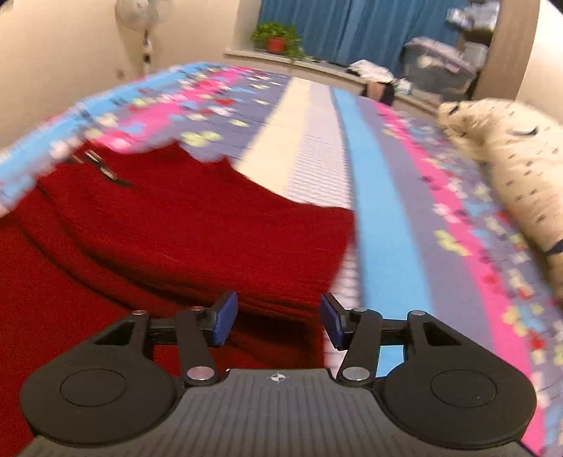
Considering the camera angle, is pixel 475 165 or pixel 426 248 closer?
pixel 426 248

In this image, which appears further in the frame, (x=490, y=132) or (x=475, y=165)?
(x=475, y=165)

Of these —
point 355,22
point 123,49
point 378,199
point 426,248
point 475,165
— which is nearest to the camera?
point 426,248

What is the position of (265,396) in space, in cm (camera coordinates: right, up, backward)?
(-0.3, -3.5, -5.0)

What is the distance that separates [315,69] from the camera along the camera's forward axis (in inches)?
63.26

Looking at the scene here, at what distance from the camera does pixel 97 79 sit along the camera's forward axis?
126.0cm

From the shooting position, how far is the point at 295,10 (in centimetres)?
172.0

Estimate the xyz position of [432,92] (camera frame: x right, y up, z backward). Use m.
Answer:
(1.181, 1.099, -1.555)

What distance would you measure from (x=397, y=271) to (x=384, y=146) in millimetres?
503

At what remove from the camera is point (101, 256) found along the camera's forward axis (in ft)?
0.599

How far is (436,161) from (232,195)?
75.1 centimetres

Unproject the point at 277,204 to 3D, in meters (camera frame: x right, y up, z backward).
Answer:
(-0.001, 0.036, -0.305)

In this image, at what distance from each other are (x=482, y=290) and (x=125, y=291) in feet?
1.558

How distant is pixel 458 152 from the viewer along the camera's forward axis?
3.171 ft

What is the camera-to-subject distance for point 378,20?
164.2 centimetres

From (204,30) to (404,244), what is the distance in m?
1.985

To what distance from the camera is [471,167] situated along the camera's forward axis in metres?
0.841

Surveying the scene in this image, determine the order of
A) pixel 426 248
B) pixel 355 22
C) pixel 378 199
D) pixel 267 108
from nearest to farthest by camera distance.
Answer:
pixel 426 248, pixel 378 199, pixel 267 108, pixel 355 22

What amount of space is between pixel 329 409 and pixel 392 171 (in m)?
0.595

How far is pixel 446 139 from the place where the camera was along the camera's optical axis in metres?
1.066

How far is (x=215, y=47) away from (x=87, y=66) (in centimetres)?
93.9

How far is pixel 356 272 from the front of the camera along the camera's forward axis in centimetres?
29.4
